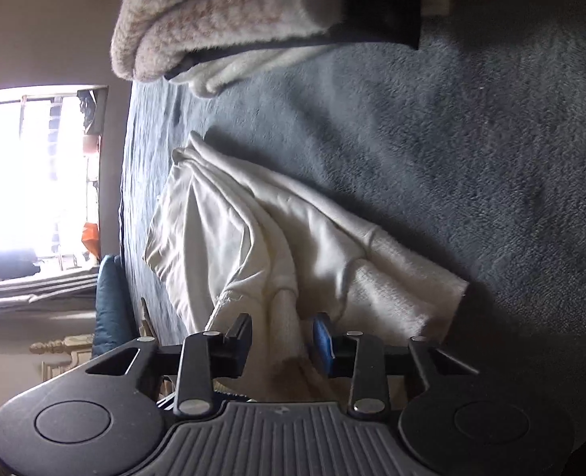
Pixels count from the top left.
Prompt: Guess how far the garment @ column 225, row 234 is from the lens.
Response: 0.304 m

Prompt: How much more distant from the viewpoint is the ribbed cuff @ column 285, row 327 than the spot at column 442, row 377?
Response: 0.082 m

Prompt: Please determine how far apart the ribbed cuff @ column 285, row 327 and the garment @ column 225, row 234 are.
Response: 0.178 m

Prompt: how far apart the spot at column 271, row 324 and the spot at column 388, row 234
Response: 0.075 m

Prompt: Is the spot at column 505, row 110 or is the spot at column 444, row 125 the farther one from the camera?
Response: The spot at column 444, row 125

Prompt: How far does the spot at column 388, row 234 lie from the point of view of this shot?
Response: 0.148 m

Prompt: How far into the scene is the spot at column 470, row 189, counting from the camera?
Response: 0.111 m

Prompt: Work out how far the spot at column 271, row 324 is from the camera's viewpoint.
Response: 0.147 m

